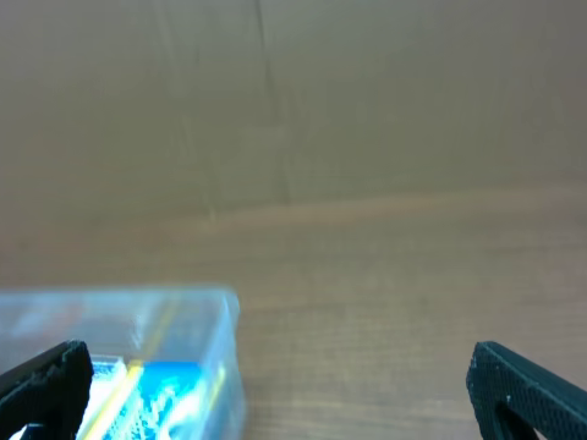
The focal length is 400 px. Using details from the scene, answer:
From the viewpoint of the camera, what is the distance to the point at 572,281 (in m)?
0.386

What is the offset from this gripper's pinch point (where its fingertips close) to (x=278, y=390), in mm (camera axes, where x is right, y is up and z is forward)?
(-8, -102, 222)

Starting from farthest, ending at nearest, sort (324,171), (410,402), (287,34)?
1. (324,171)
2. (287,34)
3. (410,402)

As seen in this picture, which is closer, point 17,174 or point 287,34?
point 287,34

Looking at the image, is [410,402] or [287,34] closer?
[410,402]

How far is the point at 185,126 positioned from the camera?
1.973 feet

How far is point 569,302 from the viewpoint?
1.191ft

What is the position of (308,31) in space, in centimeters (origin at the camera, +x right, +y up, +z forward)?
(2.0, 25.1, 52.6)

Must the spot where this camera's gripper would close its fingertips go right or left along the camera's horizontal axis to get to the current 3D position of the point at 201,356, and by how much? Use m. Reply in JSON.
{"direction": "left", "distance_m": 0.068}

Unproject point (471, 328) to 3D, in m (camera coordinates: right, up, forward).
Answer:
(0.154, -0.094, 0.351)

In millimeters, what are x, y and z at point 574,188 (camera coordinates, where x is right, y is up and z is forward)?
(381, 43, 555)

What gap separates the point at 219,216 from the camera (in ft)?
2.095

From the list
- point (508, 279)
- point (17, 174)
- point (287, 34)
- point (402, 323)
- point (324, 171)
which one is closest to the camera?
point (402, 323)

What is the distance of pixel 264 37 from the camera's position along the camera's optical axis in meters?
0.534

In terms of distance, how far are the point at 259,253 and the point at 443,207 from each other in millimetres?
261

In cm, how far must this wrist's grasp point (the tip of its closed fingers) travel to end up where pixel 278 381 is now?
25.0

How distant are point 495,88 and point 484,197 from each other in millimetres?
146

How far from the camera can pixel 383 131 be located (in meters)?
0.574

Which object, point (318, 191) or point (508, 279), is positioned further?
point (318, 191)

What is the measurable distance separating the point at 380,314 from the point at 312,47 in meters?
0.362

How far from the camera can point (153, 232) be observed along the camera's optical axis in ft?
2.019

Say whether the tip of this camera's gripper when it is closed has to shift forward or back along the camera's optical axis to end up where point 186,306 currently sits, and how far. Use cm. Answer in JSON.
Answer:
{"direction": "forward", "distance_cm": 19.6}

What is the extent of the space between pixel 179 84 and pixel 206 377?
1.450 ft

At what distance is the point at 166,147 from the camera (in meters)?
0.619

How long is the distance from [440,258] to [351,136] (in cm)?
22.6

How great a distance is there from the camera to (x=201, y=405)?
0.266m

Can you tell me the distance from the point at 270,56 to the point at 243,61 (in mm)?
39
